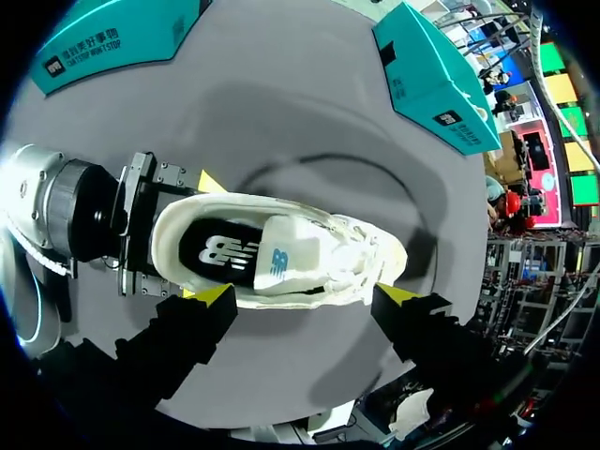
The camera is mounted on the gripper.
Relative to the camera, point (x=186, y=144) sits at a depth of 19.3 cm.
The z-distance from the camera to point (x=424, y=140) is 35.5 cm.
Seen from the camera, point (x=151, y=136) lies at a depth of 17.4 cm.
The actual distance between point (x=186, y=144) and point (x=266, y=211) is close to 14.2 cm.
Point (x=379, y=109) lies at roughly 30.5 cm from the camera.
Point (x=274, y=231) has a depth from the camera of 15.3 cm.
